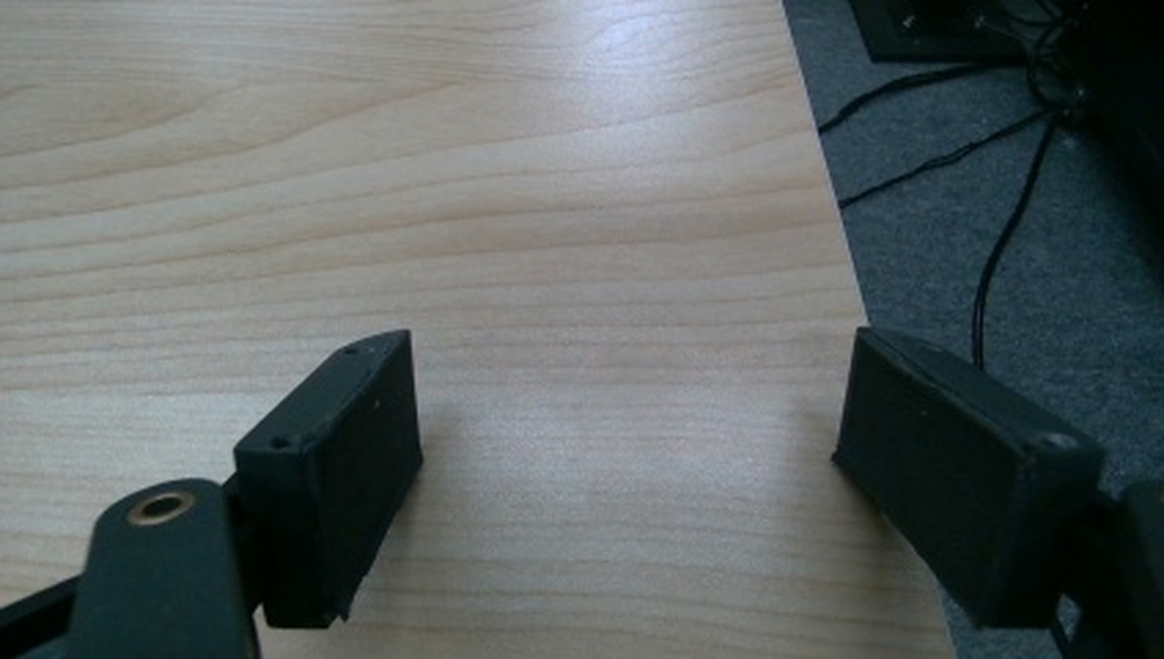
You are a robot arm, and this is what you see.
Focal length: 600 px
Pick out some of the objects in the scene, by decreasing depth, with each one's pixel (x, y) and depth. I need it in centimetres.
- black cable: [1039, 59]; 120.0 cm
- black cable: [940, 75]; 118.3 cm
- black cable: [981, 297]; 92.4 cm

